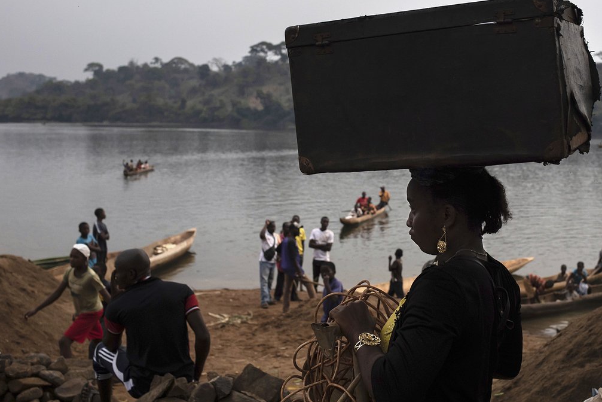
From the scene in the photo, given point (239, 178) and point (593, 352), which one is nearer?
point (593, 352)

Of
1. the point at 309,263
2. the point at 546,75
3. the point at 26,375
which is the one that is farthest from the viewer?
the point at 309,263

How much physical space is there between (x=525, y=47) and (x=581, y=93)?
13.8 inches

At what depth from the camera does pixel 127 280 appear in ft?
15.1

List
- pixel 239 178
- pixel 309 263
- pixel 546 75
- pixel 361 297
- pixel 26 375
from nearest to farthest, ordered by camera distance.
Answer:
pixel 546 75 < pixel 361 297 < pixel 26 375 < pixel 309 263 < pixel 239 178

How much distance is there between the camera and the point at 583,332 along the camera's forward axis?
6.25 m

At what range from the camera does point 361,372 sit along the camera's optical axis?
6.77 feet

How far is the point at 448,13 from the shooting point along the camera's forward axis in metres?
1.88

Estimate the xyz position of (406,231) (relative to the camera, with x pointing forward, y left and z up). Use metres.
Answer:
(25.47, -3.99, -1.16)

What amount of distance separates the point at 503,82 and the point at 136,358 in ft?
11.6

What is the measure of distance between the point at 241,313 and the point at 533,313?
5.57 metres

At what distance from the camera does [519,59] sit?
6.05 feet

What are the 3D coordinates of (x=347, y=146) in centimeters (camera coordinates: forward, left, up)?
(207, -14, 17)

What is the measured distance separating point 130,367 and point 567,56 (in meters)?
3.74

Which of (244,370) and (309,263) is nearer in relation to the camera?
(244,370)

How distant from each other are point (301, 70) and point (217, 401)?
3016mm

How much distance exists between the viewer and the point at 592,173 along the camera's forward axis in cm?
4863

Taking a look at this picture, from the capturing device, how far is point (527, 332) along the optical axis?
12.3m

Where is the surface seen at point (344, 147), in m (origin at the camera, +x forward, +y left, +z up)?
(2.07, -0.13, 0.16)

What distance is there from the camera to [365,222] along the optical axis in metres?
27.2

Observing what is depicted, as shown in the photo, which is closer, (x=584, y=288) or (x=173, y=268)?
(x=584, y=288)

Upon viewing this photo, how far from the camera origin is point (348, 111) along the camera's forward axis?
6.76ft

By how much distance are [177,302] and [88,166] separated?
186 ft
